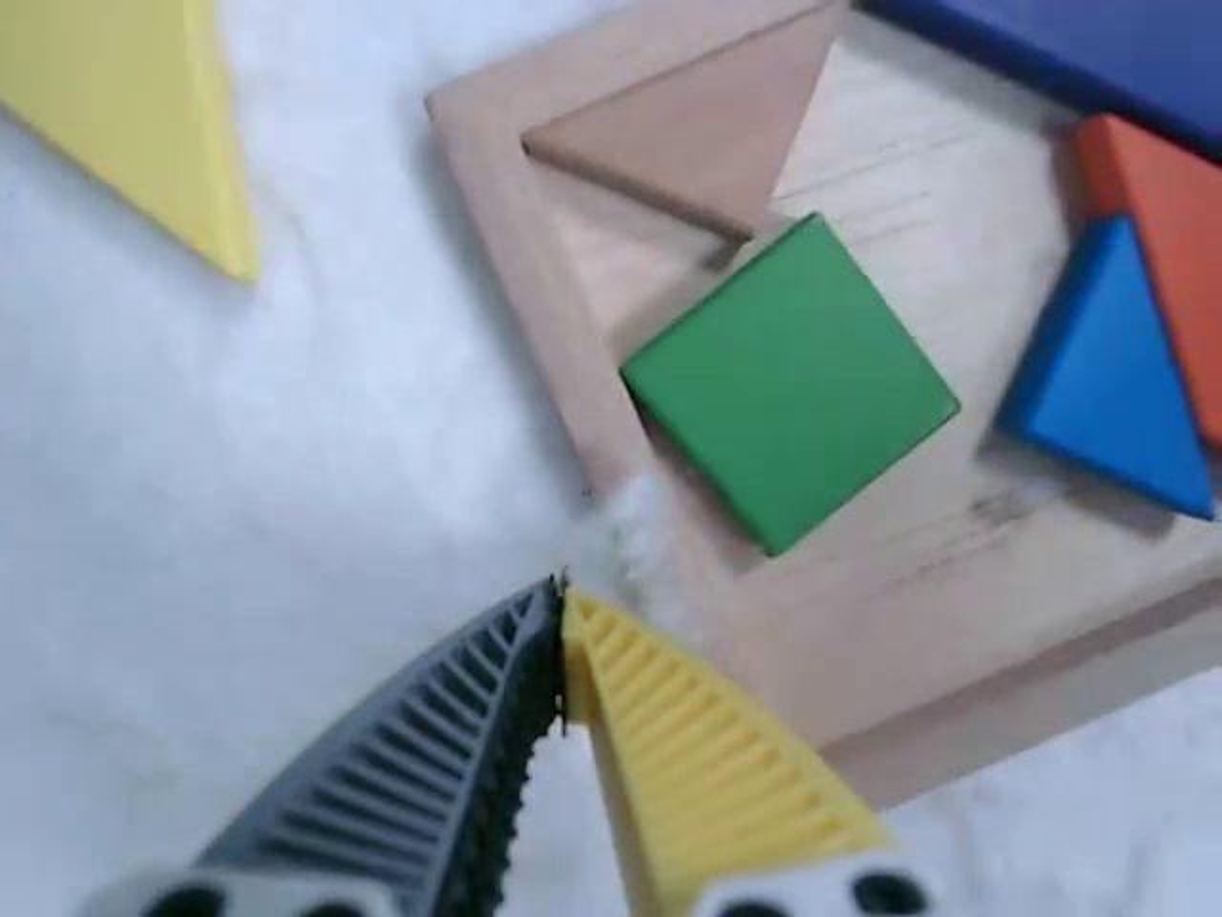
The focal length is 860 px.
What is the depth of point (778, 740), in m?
0.092
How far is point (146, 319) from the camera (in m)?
0.127
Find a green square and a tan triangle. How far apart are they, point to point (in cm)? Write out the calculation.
Green square: pixel (793, 379), depth ~ 12.3 cm
Tan triangle: pixel (697, 134), depth ~ 12.2 cm
Difference across the image ~ 3.7 cm
Depth difference = 12.3 - 12.2 = 0.1 cm
Distance = sqrt(difference across the image**2 + depth difference**2) = sqrt(3.7**2 + 0.1**2) = 3.7 cm
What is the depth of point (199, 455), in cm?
12.9
